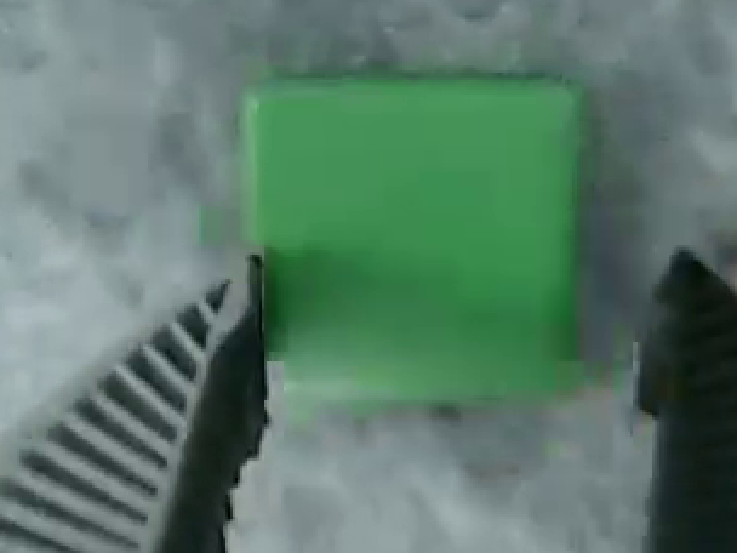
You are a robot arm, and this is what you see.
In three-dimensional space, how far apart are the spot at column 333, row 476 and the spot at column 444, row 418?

16 millimetres

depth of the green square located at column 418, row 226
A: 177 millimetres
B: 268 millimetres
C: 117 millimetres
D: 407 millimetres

C

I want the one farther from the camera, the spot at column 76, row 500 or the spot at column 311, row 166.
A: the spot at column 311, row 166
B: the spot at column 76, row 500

A

